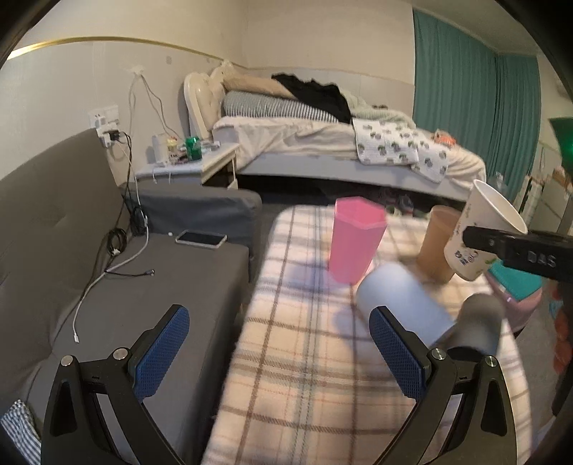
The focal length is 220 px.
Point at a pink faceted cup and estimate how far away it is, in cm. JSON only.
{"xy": [354, 239], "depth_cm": 23.5}
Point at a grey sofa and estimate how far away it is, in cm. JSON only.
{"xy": [107, 304], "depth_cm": 45.1}
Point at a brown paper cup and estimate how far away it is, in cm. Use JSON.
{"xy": [437, 246], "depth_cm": 25.7}
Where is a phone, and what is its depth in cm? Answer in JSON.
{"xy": [200, 238], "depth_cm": 68.2}
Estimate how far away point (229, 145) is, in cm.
113.1
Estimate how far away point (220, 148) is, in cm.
105.9
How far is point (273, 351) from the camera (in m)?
0.203
